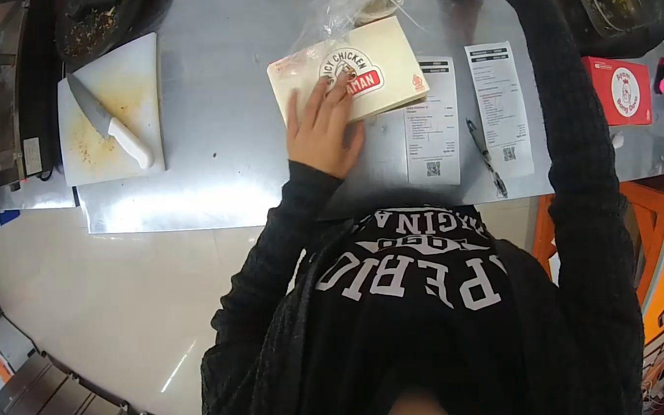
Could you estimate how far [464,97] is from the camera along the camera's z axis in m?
0.39

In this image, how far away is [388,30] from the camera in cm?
31.9

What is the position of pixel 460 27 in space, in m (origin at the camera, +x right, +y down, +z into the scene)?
(0.214, -0.306, 0.411)

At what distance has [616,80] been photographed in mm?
281

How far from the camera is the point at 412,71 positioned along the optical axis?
325 mm

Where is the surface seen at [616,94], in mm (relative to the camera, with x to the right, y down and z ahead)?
(448, -172, 287)

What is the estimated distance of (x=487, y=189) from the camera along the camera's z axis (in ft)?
1.39

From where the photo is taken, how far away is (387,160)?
1.400ft

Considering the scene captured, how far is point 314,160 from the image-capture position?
1.104 feet

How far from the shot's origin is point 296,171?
14.37 inches

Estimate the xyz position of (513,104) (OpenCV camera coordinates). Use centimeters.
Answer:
(27.3, -15.4, 37.5)

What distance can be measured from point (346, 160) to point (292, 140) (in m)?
0.07

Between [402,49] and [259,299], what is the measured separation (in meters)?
0.34

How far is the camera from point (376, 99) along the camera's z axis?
0.34 m
